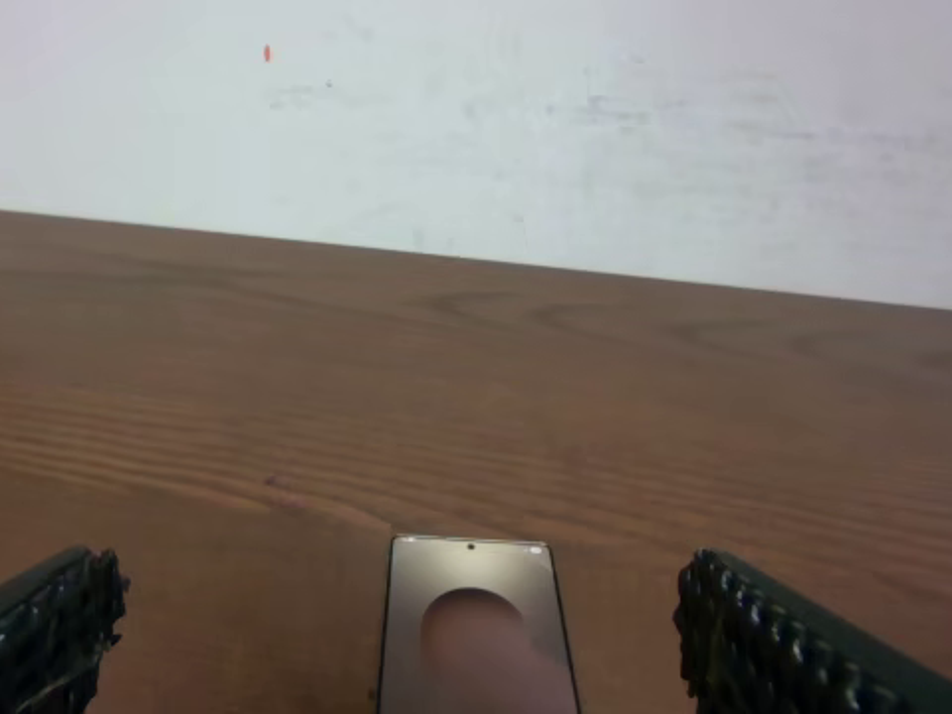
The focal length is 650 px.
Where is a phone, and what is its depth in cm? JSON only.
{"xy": [473, 657], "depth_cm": 26.6}
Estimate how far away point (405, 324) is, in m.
0.501
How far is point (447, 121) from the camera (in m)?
0.553
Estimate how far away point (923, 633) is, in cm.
28.7
